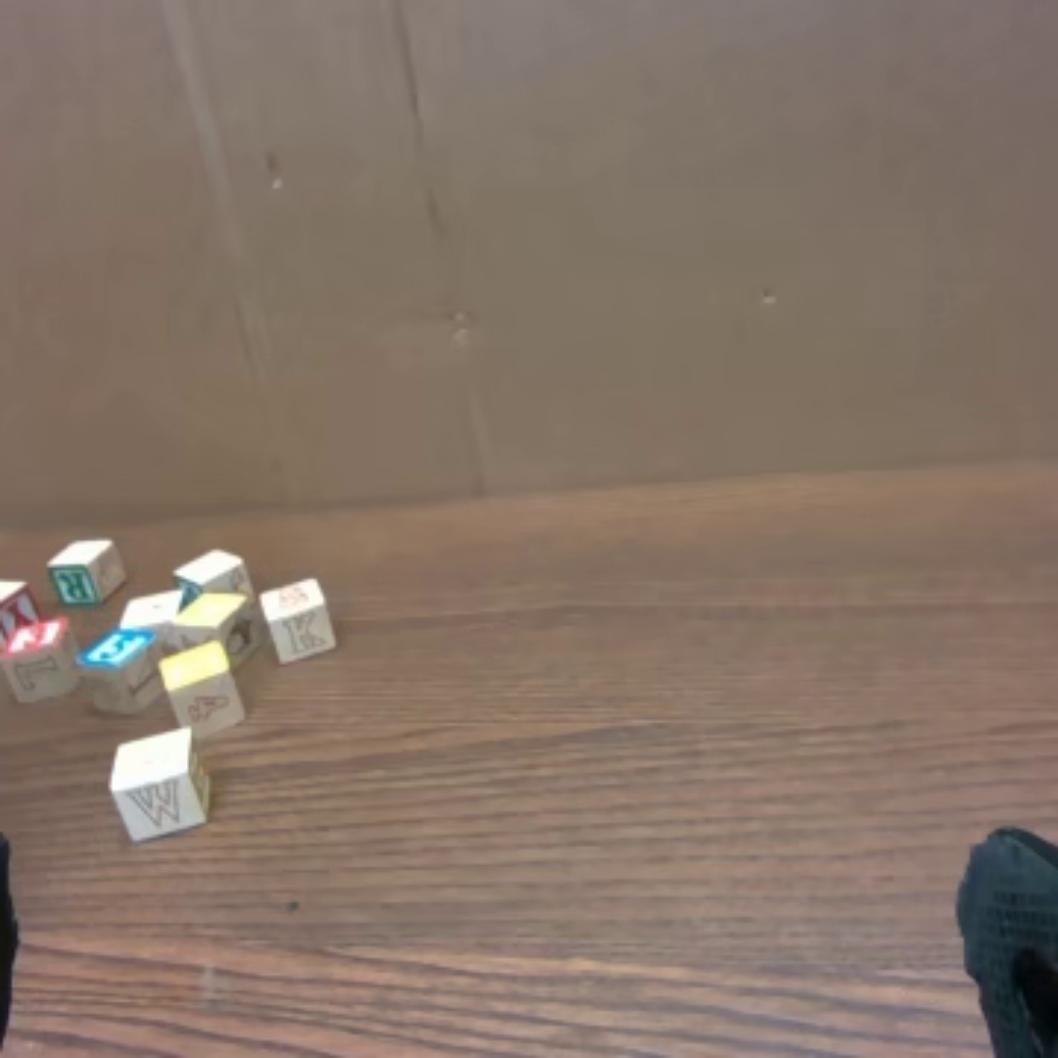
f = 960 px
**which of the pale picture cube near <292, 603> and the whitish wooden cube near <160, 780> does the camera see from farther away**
The pale picture cube

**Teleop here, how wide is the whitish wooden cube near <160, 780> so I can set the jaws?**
Roughly 1.4 inches

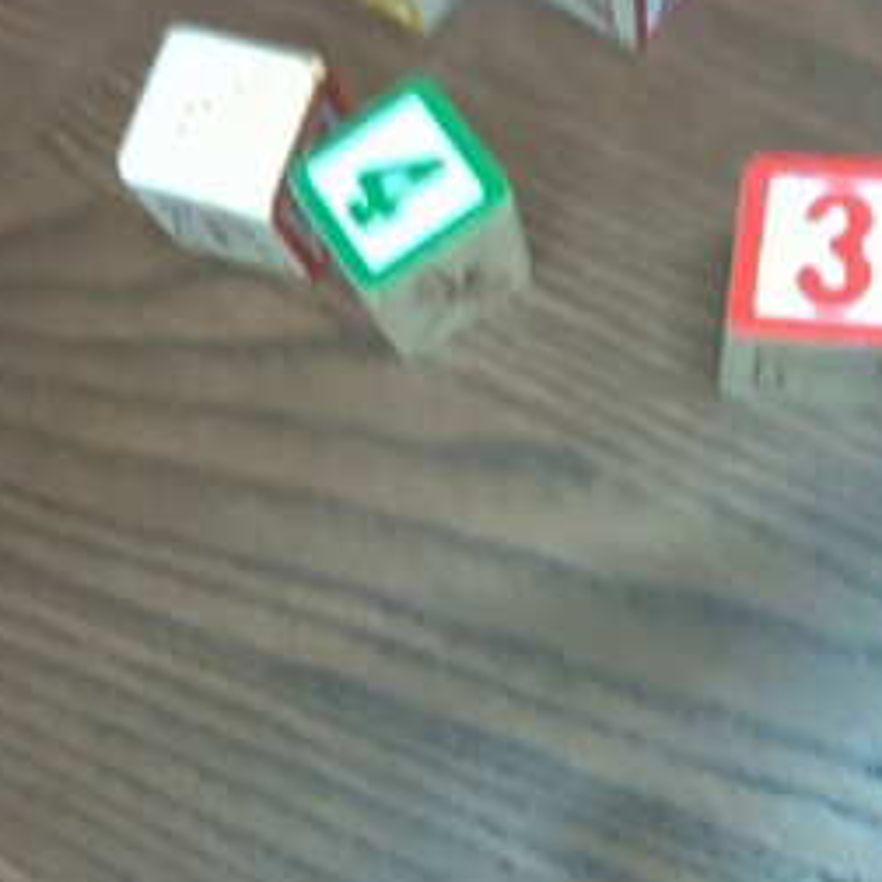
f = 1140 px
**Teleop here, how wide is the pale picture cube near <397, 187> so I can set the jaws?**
Roughly 1.2 inches

